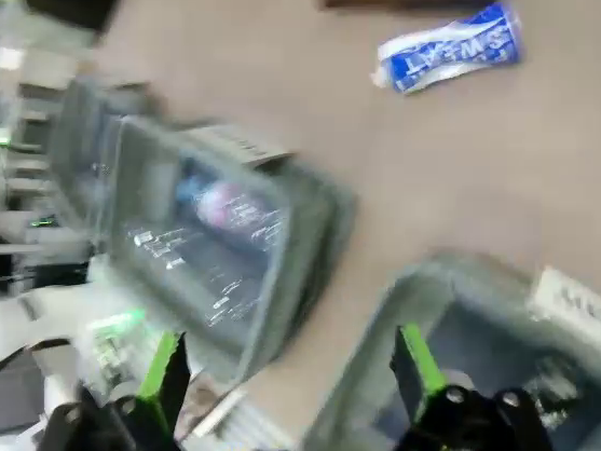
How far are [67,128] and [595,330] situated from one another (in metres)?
0.877

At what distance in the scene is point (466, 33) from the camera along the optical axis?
277 millimetres

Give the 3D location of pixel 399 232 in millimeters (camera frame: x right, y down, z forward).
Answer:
(95, 7, 364)

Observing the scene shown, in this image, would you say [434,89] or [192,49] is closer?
[434,89]

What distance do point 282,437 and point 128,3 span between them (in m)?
0.902

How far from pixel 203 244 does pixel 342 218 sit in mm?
203

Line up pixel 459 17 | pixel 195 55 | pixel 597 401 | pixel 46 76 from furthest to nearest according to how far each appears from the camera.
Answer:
pixel 46 76, pixel 195 55, pixel 459 17, pixel 597 401

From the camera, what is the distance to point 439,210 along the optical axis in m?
0.342

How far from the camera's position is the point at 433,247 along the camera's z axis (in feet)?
1.134

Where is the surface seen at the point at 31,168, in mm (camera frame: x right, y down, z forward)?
(-1457, -310, 1749)

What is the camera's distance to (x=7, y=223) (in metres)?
1.784

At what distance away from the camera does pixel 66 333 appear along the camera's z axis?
74.2cm

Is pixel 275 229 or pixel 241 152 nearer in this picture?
pixel 241 152

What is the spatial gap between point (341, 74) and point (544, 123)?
21.6cm

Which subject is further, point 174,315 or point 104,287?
point 104,287

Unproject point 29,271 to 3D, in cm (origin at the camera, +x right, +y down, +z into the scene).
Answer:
(-165.4, 28.3, 196.9)

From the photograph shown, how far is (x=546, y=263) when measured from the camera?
28.8cm

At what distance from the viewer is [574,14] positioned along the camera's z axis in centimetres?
25.6

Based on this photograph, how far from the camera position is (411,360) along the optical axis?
116mm

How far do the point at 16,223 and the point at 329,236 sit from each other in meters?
2.200

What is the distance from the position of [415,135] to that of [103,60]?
705 mm

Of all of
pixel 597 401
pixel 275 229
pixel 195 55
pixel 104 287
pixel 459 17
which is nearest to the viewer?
pixel 597 401

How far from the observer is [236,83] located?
0.486m
